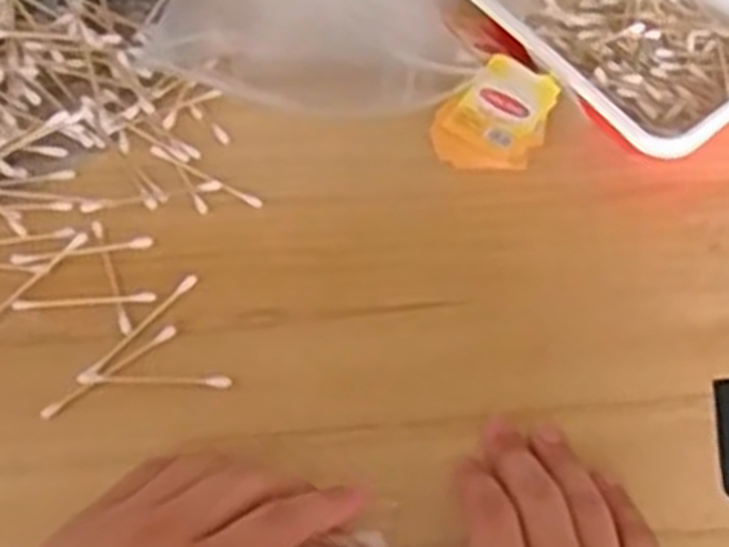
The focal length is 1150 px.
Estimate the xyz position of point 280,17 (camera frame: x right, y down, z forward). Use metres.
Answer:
(-0.043, -0.133, 0.608)

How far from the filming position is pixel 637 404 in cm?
51.4

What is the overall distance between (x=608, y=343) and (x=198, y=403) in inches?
7.62

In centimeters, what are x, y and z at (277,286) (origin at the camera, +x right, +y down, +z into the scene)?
(-4.2, 0.7, 57.1)

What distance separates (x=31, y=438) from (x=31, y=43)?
0.744 feet

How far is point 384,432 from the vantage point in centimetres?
53.3

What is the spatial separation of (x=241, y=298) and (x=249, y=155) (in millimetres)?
83

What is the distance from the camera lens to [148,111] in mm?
626

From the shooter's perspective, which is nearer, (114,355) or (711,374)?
(711,374)

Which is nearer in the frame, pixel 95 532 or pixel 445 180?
pixel 95 532

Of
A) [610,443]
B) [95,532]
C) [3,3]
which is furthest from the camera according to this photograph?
[3,3]

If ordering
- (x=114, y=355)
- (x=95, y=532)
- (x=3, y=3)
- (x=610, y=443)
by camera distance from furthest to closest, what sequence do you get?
(x=3, y=3)
(x=114, y=355)
(x=610, y=443)
(x=95, y=532)

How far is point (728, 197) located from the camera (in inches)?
21.86

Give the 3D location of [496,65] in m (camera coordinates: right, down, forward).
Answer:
(0.068, -0.106, 0.585)

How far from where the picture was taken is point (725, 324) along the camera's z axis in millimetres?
523

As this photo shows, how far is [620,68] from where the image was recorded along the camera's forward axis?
22.35 inches

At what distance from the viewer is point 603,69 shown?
56.4cm

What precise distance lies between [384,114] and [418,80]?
0.084 feet

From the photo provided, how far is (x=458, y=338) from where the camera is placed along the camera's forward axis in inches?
21.58

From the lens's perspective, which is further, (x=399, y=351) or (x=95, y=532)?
(x=399, y=351)

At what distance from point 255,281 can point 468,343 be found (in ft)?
0.362

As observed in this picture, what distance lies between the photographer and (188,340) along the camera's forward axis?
565mm

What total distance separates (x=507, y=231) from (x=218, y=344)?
15.1 centimetres
